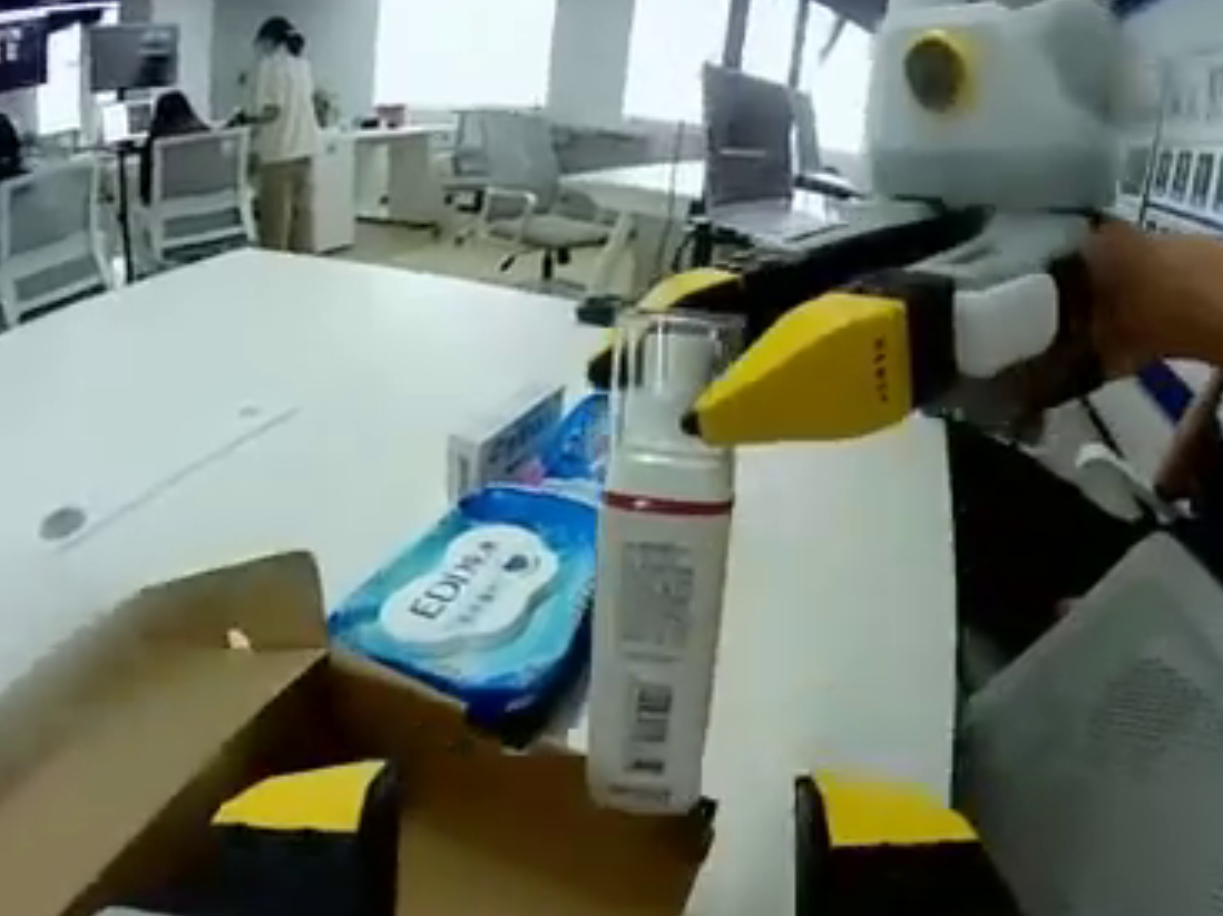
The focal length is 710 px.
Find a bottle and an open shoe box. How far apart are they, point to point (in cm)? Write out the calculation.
Bottle: at (663, 566), depth ≈ 14.3 cm
Open shoe box: at (172, 837), depth ≈ 17.1 cm
Gap across the image ≈ 18.2 cm
Depth gap = 17.1 − 14.3 = 2.8 cm
Straight-line distance = √(gap across the image² + depth gap²) = √(18.2² + 2.8²) = 18.4 cm
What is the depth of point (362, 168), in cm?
418.0
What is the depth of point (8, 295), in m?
1.768
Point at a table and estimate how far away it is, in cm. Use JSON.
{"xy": [1, 483], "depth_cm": 44.3}
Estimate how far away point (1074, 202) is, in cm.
16.3
